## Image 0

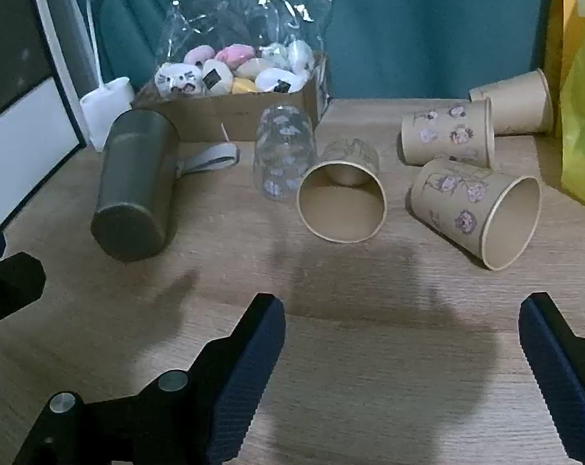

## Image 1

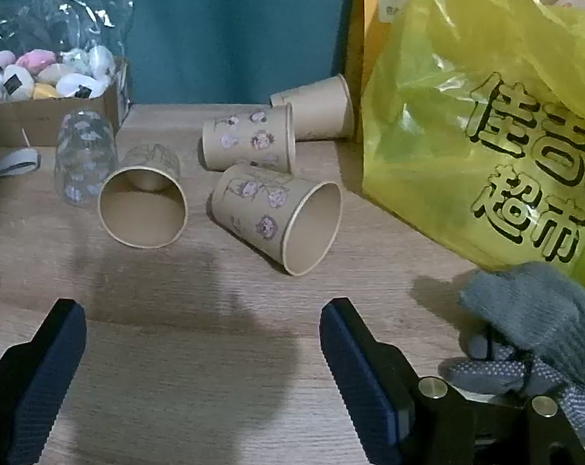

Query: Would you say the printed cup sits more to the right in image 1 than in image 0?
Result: no
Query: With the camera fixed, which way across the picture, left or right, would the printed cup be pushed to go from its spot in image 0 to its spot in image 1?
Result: left
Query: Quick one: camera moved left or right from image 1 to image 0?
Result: left
